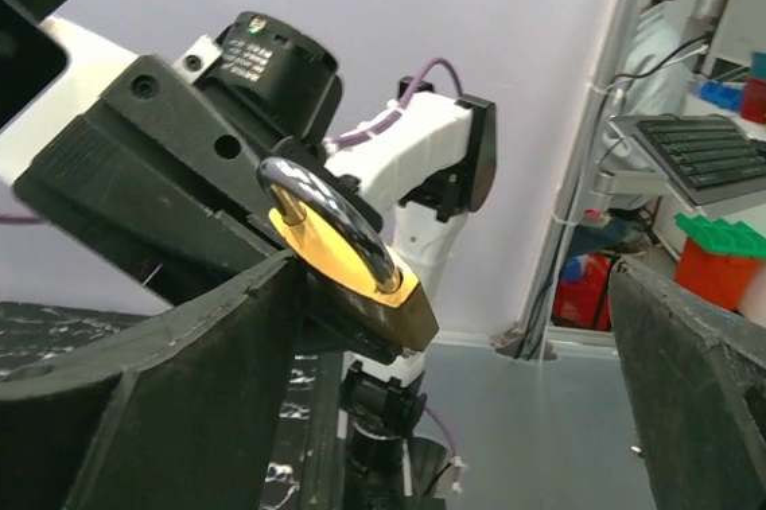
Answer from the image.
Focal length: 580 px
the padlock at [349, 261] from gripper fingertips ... 4.2 centimetres
